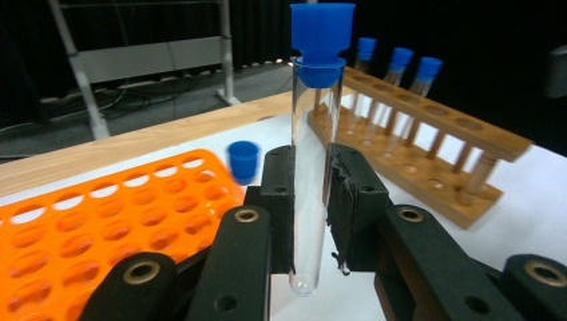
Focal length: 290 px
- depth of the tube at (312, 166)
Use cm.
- about 7.9 cm
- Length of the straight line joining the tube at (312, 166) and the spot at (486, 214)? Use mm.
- about 283 mm
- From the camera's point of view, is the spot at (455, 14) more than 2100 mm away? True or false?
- false
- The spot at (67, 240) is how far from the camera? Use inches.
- about 6.9 in
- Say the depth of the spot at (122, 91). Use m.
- about 1.851 m
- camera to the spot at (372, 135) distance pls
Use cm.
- about 36.3 cm
